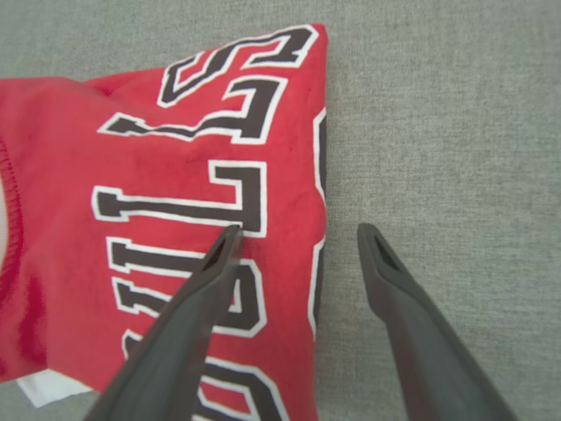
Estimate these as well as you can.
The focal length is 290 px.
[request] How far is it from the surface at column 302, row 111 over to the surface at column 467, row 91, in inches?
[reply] 2.8 in.
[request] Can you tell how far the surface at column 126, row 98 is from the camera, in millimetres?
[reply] 130 mm.
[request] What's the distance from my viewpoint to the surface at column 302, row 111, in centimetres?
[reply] 10.3 cm.
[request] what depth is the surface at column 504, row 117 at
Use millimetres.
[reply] 110 mm.
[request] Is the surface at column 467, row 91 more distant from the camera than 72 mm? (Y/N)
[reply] Y.
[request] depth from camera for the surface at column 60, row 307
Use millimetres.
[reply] 123 mm.
